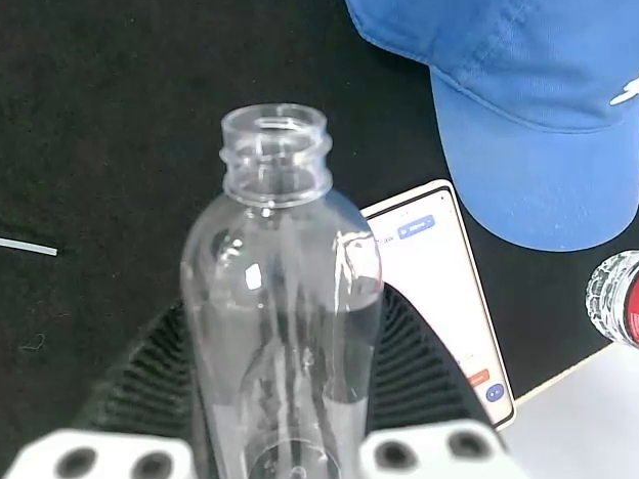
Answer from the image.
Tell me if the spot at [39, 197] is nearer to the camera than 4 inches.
No
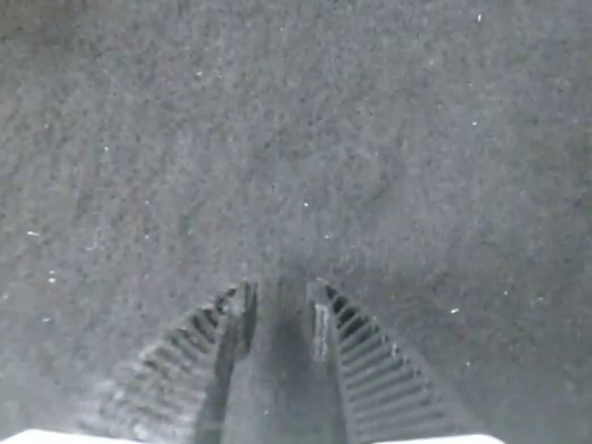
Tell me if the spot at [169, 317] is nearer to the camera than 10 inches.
Yes
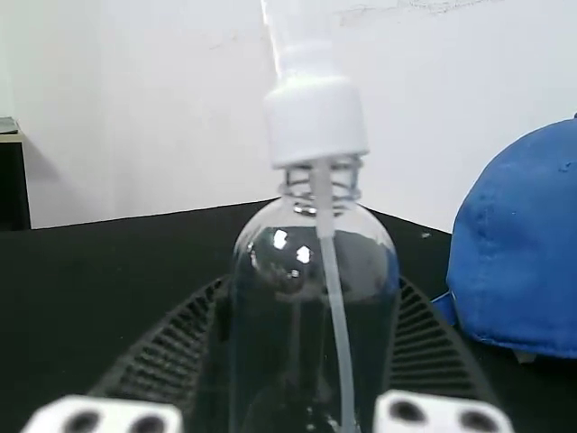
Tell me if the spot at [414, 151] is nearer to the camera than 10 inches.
No
